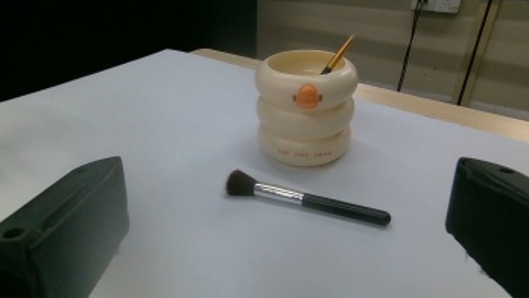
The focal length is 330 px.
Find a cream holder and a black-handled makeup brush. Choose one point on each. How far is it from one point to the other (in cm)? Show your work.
Cream holder: pixel (304, 102), depth ≈ 29.5 cm
Black-handled makeup brush: pixel (242, 186), depth ≈ 30.9 cm
Offset in the image plane ≈ 9.5 cm
Depth offset = 30.9 - 29.5 = 1.4 cm
Straight-line distance = sqrt(offset in the image plane^2 + depth offset^2) = sqrt(9.5^2 + 1.4^2) = 9.6 cm
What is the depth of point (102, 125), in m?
0.446
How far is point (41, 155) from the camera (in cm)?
39.0
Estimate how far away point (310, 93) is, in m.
0.292
